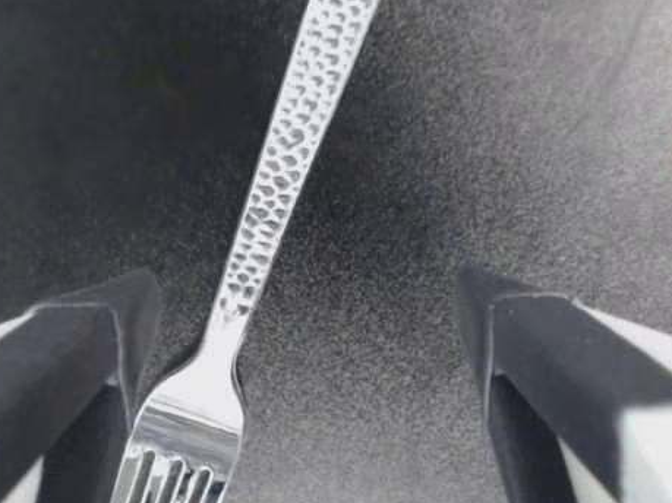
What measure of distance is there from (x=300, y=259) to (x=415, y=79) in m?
0.05

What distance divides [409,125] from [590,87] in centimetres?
3.9

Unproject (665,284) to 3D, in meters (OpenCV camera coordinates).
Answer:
(0.074, 0.007, 0.211)

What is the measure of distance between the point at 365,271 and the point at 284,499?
0.197 ft

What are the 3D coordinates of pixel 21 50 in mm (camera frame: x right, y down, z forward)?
(-67, -43, 198)

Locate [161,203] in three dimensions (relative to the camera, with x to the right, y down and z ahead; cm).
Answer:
(-3.9, -1.1, 20.6)

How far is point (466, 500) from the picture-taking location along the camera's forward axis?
225 millimetres

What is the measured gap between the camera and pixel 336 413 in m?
0.22

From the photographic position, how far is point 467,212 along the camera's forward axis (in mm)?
207

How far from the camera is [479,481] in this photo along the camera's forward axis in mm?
223

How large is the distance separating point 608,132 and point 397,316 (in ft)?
0.20

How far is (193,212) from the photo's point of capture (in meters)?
0.21

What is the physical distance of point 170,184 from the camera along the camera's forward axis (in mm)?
205

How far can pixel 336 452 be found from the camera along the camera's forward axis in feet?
0.72

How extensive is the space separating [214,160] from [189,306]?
0.03m

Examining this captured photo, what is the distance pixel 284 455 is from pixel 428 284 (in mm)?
54

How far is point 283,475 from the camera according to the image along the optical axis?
223 millimetres

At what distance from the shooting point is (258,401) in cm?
21.8
